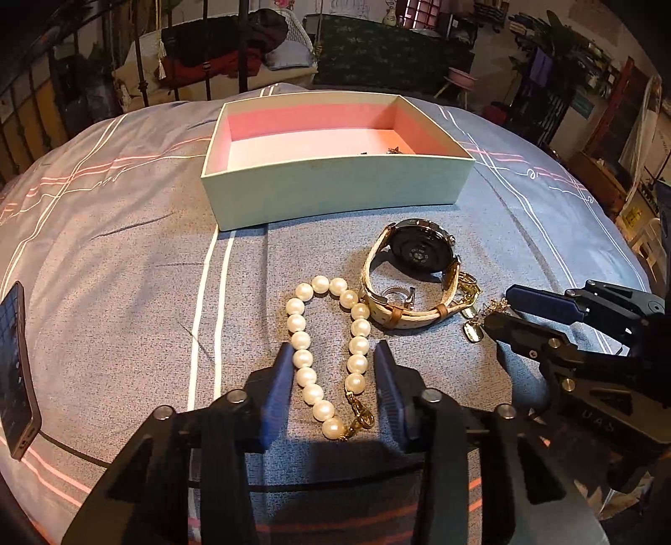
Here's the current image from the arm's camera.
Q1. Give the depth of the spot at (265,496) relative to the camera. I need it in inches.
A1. Approximately 3.1 in

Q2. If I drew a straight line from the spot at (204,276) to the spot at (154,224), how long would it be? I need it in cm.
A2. Approximately 8.0 cm

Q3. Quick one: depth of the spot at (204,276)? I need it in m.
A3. Approximately 0.149 m

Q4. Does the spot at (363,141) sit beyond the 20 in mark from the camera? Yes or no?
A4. No

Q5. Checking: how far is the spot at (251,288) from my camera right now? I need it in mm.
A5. Approximately 149 mm

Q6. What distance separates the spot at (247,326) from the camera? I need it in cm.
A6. Approximately 13.5 cm

